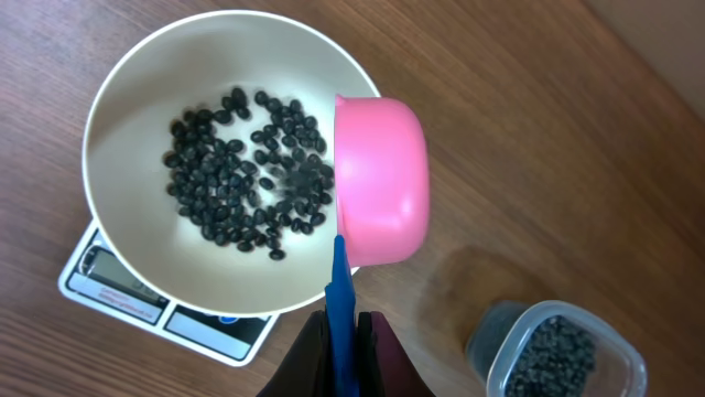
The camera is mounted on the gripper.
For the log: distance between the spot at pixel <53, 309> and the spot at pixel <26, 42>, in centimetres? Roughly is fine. 19 cm
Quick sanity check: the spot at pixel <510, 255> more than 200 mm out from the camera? yes
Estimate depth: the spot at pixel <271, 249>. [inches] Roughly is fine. 10 in
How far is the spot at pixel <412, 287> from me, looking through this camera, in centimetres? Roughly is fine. 34 cm
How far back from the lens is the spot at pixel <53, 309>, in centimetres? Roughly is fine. 26 cm
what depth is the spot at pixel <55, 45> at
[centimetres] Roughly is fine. 25 cm
